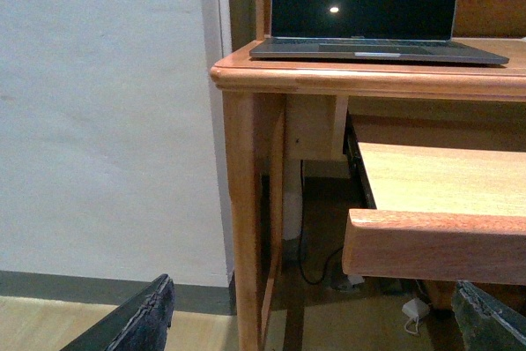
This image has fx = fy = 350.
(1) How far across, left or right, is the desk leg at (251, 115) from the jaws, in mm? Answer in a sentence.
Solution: The lateral offset of the desk leg at (251, 115) from the gripper fingertips is 44 mm left.
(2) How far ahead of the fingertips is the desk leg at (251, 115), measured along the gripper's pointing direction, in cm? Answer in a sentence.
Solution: Counting only the direction the gripper points, the desk leg at (251, 115) is ahead of the jaw tips by 34 cm.
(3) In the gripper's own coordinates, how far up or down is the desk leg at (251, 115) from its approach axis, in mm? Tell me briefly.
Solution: It's 34 mm down in the gripper's frame.
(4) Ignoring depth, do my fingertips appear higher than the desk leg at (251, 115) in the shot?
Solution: No.
